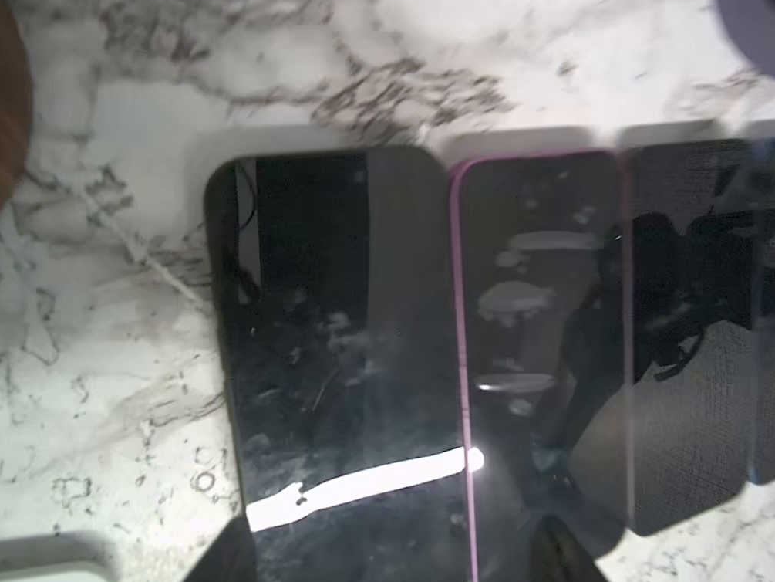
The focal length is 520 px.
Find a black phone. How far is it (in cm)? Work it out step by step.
Position in the image: (331, 255)
Edges: (231, 420), (458, 403)
Size in pixels = sqrt((458 - 231)**2 + (420 - 403)**2) = 228 px
Physical size ~ 7.1 cm
Depth = focal length * physical size / size in pixels = 520 * 7.1 / 228 = 16.2 cm
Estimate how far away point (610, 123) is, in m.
0.195
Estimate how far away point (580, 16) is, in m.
0.185
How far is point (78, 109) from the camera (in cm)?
12.9
